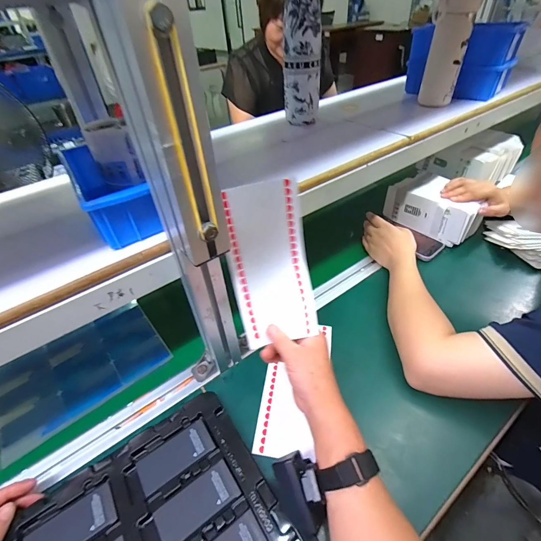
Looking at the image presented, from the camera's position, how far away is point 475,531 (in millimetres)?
874

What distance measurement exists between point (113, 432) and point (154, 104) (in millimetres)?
426

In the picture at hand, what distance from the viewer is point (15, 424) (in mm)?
445

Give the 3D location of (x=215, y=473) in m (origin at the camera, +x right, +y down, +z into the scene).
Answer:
(-0.063, 0.234, 0.362)

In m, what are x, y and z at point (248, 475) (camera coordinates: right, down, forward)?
(-0.025, 0.232, 0.357)

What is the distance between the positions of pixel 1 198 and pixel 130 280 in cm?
29.2

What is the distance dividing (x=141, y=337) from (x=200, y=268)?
26.4 cm

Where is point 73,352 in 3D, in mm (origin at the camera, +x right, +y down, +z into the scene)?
(-331, 137, 527)

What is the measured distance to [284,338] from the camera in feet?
1.302

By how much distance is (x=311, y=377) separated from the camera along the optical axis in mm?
356

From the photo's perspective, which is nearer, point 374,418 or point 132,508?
point 132,508

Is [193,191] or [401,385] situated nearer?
[193,191]

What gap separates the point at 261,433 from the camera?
418 millimetres

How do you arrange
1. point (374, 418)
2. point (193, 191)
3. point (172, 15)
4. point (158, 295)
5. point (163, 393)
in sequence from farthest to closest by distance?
point (158, 295), point (163, 393), point (374, 418), point (193, 191), point (172, 15)

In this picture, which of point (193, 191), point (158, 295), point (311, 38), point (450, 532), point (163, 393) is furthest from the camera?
point (450, 532)

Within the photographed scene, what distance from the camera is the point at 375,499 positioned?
29.7 cm

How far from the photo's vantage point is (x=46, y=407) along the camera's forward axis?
462mm

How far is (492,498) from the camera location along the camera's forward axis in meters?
0.903

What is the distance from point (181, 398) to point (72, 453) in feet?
0.485

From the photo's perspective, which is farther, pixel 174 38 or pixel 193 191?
pixel 193 191

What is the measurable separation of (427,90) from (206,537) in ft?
2.633

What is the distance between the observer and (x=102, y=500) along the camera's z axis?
0.351 metres

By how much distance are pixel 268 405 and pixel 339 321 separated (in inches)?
7.39
